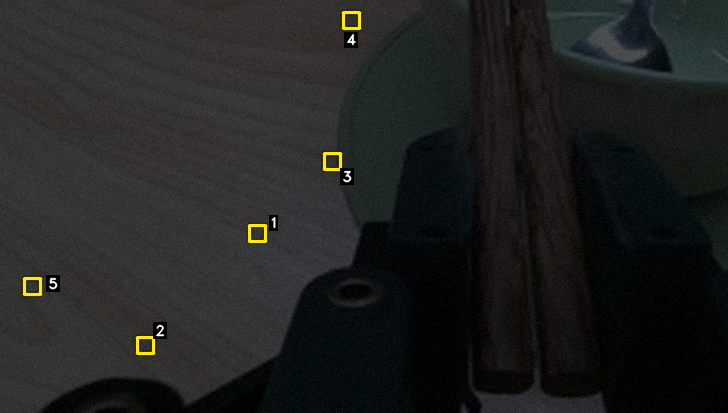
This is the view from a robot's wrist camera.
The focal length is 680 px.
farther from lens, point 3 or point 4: point 4
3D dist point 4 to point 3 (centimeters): 6.9
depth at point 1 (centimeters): 19.1
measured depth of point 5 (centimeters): 18.8
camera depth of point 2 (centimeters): 17.3
